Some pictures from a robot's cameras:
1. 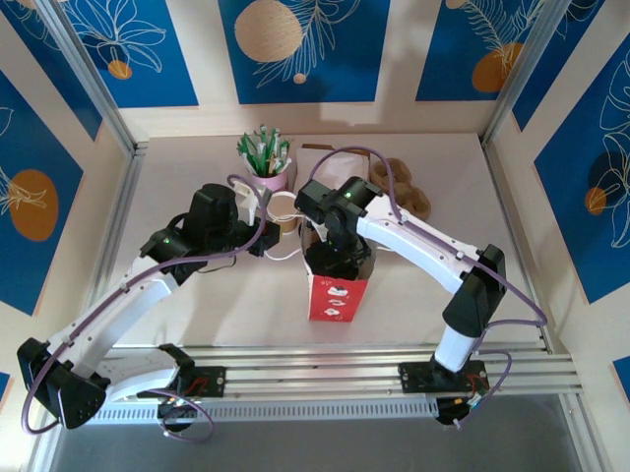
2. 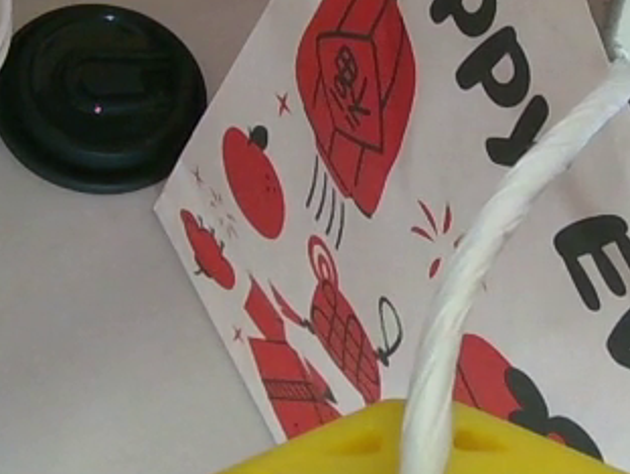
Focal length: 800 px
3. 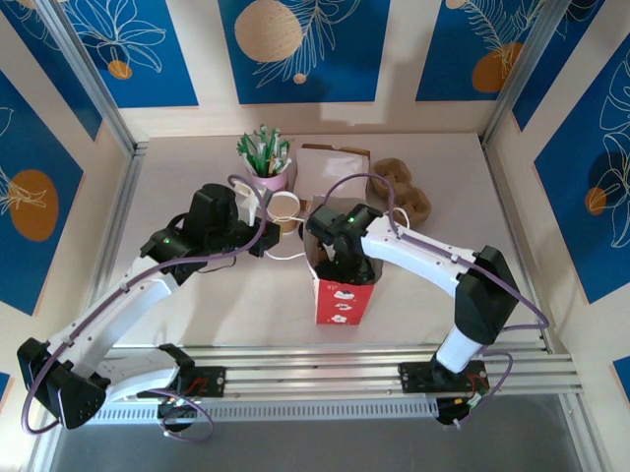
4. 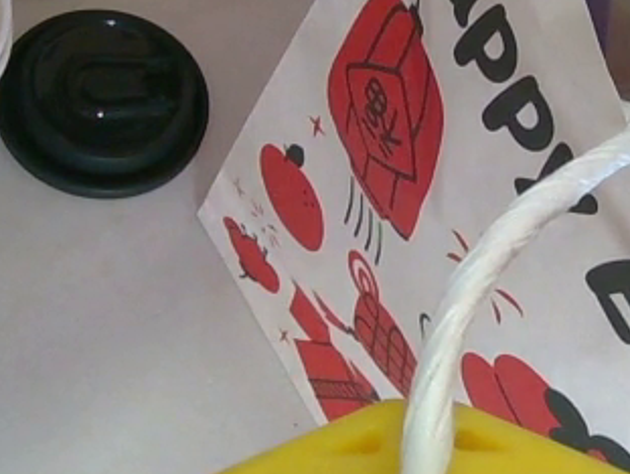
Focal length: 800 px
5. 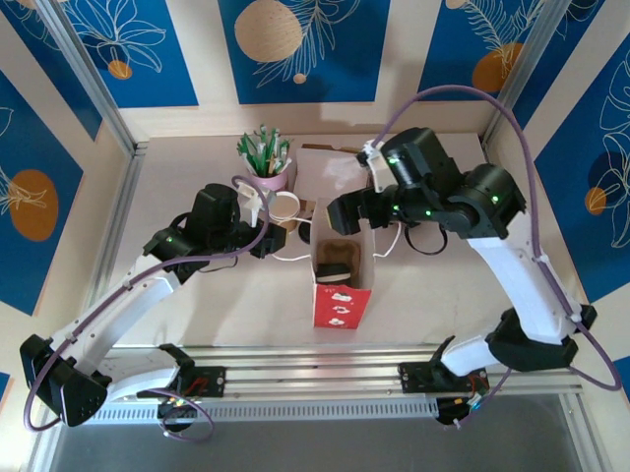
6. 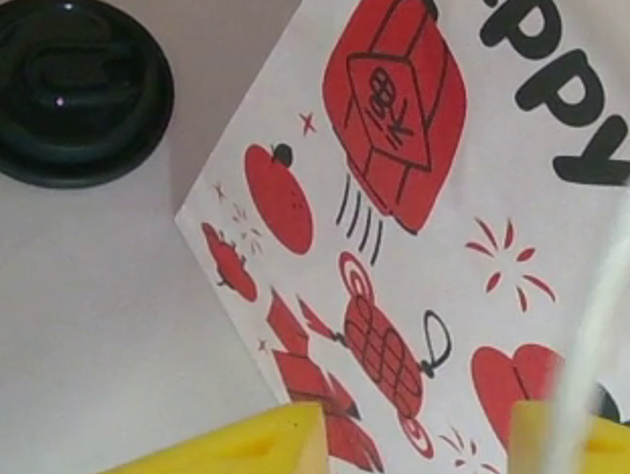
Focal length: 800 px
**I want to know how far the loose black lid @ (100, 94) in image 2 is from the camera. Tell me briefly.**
Maybe 13.4 inches.

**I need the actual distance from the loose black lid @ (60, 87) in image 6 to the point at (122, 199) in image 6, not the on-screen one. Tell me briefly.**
Close to 2.1 inches.

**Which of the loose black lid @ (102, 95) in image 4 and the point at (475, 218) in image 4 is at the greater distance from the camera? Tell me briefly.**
I'd go with the loose black lid @ (102, 95) in image 4.

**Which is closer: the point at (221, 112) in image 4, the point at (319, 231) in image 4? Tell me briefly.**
The point at (319, 231) in image 4 sits closer.

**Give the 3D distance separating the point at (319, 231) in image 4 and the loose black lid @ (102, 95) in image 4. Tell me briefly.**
Close to 5.6 inches.

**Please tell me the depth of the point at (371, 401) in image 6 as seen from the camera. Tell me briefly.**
Roughly 10.2 inches from the viewpoint.

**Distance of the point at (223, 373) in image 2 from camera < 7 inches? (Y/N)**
N

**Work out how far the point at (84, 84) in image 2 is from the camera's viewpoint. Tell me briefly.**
Depth: 13.4 inches.

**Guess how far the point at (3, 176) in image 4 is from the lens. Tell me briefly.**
Around 13.4 inches.

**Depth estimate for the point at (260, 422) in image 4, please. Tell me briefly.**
Around 13.5 inches.

